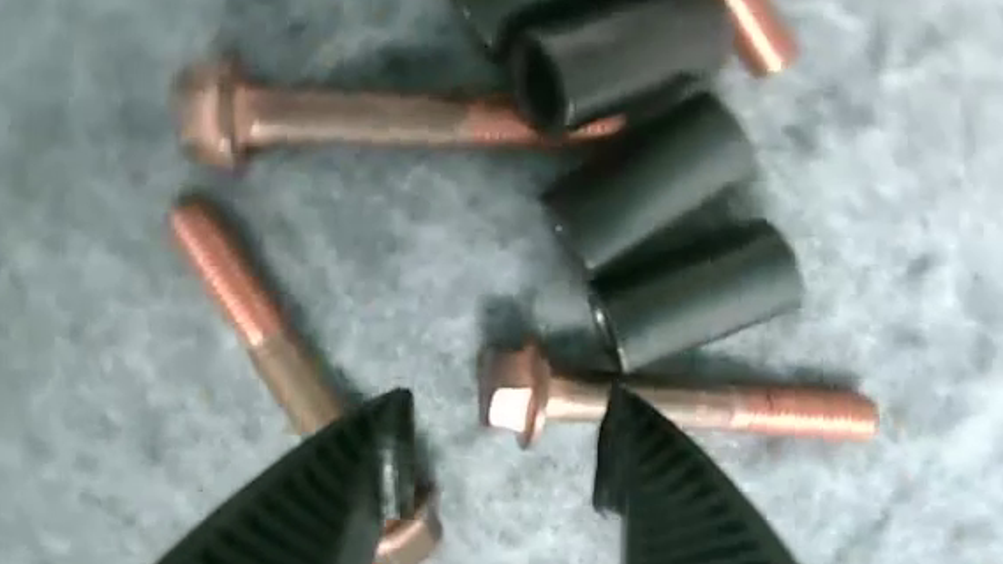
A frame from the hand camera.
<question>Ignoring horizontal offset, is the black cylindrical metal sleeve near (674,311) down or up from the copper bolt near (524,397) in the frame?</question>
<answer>Up</answer>
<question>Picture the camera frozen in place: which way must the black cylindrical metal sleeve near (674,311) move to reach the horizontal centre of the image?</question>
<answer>Left</answer>
